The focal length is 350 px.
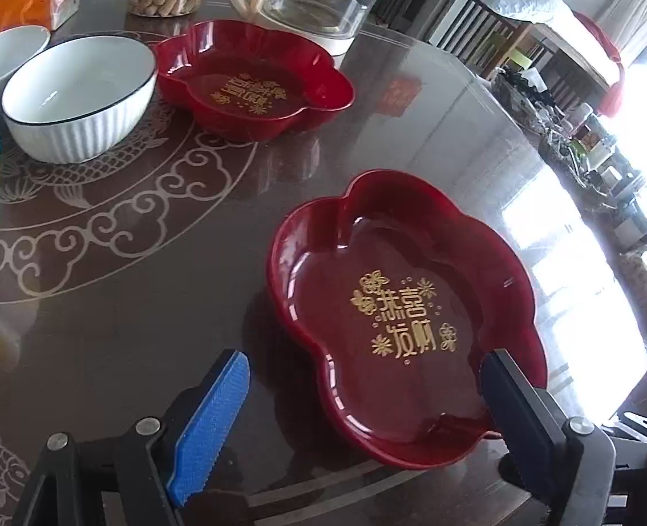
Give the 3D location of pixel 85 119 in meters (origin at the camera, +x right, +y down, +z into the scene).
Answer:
(-0.130, -0.074, 0.144)

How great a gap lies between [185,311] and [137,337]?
0.100 ft

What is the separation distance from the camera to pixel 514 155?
0.45 metres

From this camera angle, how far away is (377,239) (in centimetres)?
22.9

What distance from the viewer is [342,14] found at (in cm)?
35.9

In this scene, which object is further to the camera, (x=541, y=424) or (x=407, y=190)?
(x=407, y=190)

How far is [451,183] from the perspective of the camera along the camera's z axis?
0.33 m

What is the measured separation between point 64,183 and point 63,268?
6.5 centimetres

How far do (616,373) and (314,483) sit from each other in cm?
35.5

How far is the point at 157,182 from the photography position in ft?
0.69

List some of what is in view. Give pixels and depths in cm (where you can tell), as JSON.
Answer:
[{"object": "ribbed white bowl", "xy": [77, 95]}, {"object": "red flower-shaped plate", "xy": [404, 318], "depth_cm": 20.3}, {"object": "orange packet", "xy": [27, 4]}, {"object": "dark round table", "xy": [141, 279], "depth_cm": 17.5}]

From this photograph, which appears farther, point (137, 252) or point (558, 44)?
point (558, 44)

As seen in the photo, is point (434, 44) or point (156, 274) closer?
point (156, 274)

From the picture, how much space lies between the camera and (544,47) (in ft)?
6.75

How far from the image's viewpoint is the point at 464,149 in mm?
384

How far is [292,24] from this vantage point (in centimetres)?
35.3

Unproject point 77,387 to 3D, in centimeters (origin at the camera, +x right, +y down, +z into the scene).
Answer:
(-12.3, 6.0, 13.3)

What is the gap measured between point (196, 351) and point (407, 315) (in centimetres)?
12.2
